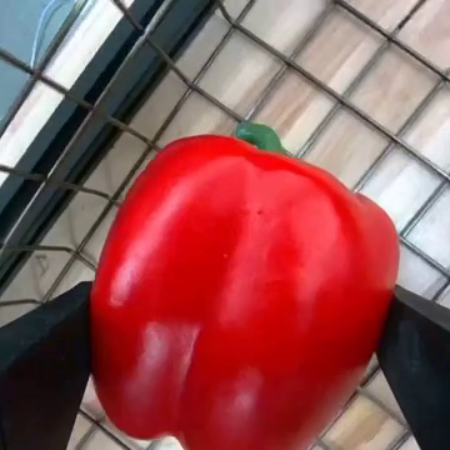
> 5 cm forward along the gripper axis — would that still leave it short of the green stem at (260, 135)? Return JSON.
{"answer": false}
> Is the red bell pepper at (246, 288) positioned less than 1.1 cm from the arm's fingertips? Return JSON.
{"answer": false}
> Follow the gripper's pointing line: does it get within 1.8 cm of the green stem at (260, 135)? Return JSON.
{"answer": false}
